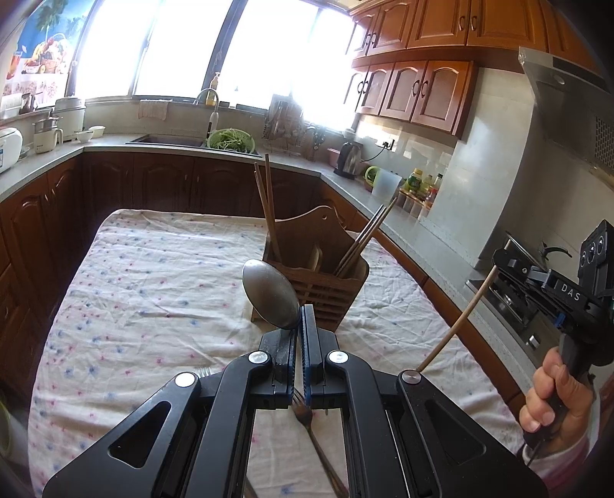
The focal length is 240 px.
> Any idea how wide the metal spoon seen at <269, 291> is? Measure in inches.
0.7in
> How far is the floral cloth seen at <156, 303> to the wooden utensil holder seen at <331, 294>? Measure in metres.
0.267m
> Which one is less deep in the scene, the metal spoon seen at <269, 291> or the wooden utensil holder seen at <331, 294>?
the metal spoon
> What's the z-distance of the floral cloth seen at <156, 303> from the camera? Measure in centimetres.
31.7cm
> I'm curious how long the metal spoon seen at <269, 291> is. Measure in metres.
0.036m
